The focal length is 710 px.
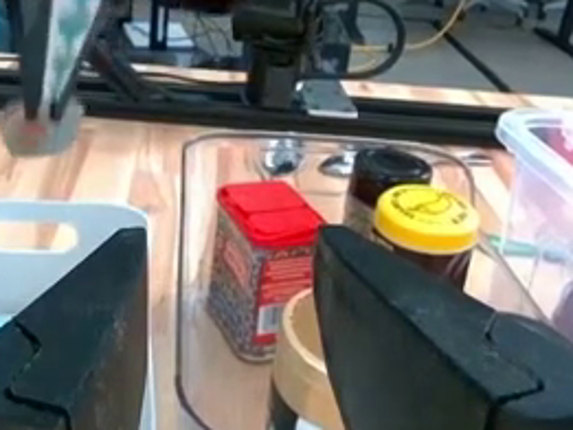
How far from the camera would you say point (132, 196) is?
1.888 ft

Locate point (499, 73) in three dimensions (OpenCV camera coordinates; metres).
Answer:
(1.005, -0.686, 3.583)

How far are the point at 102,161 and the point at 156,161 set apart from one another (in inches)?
1.94

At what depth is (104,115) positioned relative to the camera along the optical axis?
713 millimetres

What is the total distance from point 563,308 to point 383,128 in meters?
0.365

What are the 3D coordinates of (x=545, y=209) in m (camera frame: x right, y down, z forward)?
(0.132, -0.004, 0.396)

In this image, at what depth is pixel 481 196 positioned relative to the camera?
0.659 metres

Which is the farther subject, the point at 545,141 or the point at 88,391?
the point at 545,141

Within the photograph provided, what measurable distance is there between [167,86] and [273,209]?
39.2cm

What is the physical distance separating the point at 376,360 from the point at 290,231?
0.973 ft

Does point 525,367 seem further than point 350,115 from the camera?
No

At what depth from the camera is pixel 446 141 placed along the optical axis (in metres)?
0.760

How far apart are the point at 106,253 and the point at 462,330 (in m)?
0.045

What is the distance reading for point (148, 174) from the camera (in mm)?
615

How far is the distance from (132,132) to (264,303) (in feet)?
1.142

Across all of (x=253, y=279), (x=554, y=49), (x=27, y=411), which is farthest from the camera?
(x=554, y=49)

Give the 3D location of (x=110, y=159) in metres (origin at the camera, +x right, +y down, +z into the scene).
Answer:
(-0.158, -0.050, 0.632)

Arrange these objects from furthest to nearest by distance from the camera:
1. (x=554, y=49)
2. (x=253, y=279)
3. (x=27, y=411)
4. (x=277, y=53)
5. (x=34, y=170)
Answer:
(x=554, y=49) > (x=277, y=53) > (x=34, y=170) > (x=253, y=279) > (x=27, y=411)

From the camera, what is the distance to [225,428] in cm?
37.5

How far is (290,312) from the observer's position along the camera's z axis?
277mm

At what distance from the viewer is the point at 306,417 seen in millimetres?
266

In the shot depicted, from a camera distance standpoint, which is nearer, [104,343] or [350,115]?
[104,343]

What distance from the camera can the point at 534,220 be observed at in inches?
16.08
